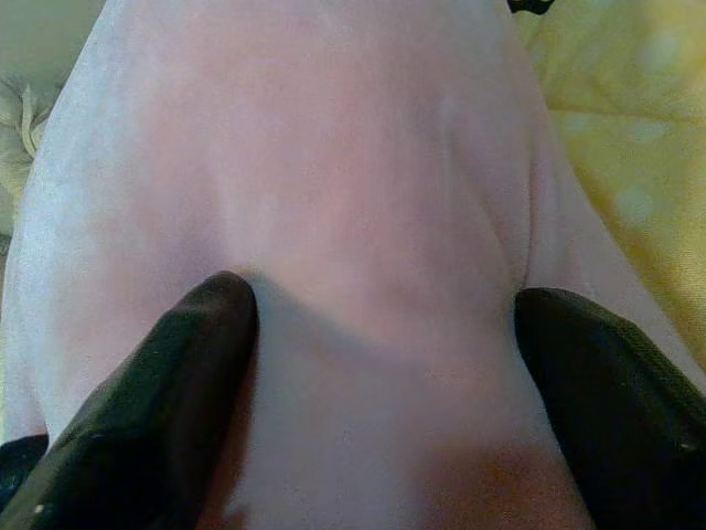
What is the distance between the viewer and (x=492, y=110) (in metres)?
0.11

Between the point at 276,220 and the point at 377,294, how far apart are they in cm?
2.9

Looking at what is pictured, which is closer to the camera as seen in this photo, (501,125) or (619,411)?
(619,411)

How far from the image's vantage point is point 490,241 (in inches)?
3.98

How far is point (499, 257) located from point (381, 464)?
5.2 centimetres

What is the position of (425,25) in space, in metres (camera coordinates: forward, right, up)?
(0.107, 0.018, 0.058)

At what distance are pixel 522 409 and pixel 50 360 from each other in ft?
0.35

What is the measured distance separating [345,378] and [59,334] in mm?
73

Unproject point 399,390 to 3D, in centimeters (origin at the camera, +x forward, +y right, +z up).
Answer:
(8.4, 0.9, -2.4)

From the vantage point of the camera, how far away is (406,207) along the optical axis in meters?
0.09

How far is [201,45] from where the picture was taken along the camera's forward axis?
0.11 metres

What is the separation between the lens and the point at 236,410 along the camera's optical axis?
84mm

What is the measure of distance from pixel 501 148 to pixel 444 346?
0.06 meters

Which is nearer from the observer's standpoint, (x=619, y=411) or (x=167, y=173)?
(x=619, y=411)

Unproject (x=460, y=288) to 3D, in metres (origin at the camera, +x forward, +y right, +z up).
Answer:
(0.093, 0.023, -0.005)

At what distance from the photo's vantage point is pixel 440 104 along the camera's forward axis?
0.10m

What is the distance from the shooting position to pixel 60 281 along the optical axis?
11.2 centimetres

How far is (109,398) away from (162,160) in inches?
2.67

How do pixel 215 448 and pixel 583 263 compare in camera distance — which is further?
pixel 583 263

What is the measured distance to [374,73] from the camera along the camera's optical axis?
0.10 meters

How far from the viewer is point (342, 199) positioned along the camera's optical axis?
0.10 meters
